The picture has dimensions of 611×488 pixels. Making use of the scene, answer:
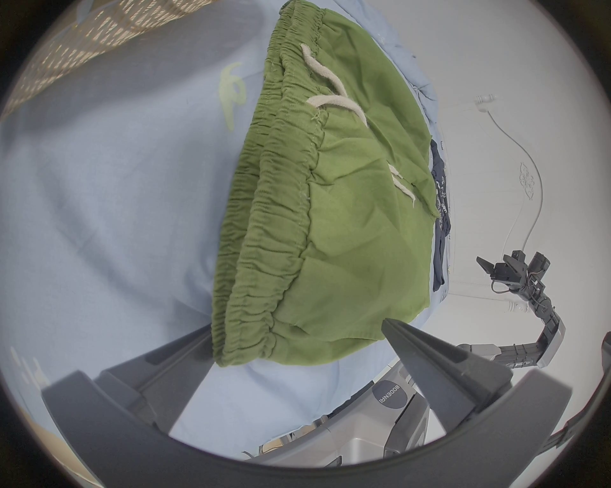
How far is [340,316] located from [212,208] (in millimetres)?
97

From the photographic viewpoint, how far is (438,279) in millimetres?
459

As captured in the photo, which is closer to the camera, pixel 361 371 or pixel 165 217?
pixel 165 217

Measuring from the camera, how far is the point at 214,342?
6.6 centimetres

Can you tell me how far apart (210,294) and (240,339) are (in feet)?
0.095

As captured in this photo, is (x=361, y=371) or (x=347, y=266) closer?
(x=347, y=266)

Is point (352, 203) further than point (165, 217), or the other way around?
point (352, 203)

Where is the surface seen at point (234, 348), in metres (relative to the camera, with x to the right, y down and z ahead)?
(-0.033, 0.049, 0.065)

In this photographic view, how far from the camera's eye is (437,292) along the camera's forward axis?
576 millimetres

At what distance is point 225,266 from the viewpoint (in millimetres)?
78

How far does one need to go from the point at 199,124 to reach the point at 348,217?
0.106 m

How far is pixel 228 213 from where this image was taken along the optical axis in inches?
3.18

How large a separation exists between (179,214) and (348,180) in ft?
0.350

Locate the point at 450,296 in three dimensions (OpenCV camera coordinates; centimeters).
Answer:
(84.5, 30.7, 73.5)

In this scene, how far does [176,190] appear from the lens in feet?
0.215

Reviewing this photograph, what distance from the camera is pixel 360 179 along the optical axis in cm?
11.6

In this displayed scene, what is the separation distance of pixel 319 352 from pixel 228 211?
4.25 inches

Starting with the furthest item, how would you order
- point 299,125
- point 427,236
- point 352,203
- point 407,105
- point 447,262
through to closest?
point 447,262, point 427,236, point 407,105, point 352,203, point 299,125

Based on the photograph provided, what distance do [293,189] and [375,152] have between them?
0.080 meters

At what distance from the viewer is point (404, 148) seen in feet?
0.689

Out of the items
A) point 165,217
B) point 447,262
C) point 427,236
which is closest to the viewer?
point 165,217

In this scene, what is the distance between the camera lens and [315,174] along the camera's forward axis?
96 millimetres

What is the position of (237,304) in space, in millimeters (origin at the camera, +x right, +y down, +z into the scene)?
(-30, 27, 67)
